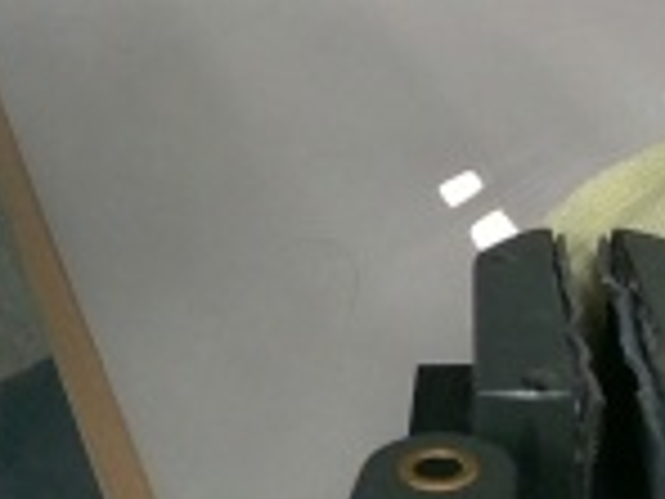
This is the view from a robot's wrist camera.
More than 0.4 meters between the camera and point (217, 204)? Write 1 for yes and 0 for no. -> 0
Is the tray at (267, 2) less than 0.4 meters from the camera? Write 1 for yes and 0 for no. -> 1
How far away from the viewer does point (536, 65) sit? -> 0.171 meters
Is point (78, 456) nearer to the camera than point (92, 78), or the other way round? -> point (78, 456)
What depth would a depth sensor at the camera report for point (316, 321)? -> 0.152 meters
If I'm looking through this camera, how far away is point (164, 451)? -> 0.146 meters
